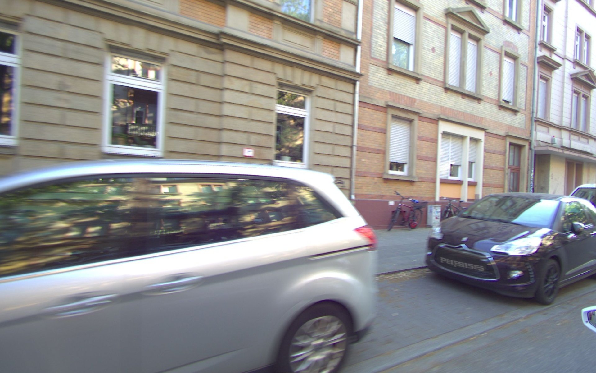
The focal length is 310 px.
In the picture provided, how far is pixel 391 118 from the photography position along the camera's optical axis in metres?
10.3

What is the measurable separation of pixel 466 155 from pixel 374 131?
211 inches

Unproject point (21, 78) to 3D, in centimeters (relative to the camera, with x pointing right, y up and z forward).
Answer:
(-499, 190, 547)

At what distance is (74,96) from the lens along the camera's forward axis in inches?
227

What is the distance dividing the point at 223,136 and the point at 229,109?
643 mm

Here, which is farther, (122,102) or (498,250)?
(122,102)

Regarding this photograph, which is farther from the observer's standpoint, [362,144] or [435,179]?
[435,179]

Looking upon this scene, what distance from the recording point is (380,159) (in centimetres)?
991

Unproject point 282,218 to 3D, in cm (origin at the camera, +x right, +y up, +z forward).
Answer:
(-13, -22, 227)

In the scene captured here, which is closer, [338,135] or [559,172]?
[338,135]

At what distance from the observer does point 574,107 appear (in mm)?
17537

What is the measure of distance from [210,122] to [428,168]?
796 cm

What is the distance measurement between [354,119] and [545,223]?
19.2 feet

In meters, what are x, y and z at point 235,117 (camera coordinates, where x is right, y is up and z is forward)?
(-1.54, 1.62, 7.30)

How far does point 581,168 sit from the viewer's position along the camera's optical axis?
1865 centimetres

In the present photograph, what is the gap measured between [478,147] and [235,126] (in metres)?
10.5

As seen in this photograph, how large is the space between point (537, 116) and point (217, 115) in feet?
51.9

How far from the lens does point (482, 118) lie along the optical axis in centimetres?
1290

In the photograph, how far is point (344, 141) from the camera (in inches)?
352

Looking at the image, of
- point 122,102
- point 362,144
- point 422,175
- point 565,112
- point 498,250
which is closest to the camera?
point 498,250

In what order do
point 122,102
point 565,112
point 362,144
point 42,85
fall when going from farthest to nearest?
1. point 565,112
2. point 362,144
3. point 122,102
4. point 42,85

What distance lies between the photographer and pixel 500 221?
184 inches

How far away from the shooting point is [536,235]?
4.11 metres
